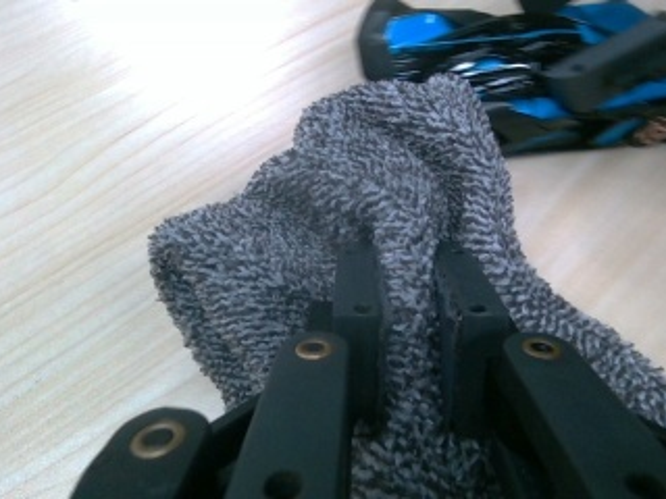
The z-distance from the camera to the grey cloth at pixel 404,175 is 0.091 m.
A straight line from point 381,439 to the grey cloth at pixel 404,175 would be 0.050 m long.
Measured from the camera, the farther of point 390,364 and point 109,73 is point 109,73.
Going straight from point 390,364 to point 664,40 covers 0.141 m.
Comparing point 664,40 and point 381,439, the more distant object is point 664,40.
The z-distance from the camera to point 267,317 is 0.084 m.
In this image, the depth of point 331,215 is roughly 0.090 m.
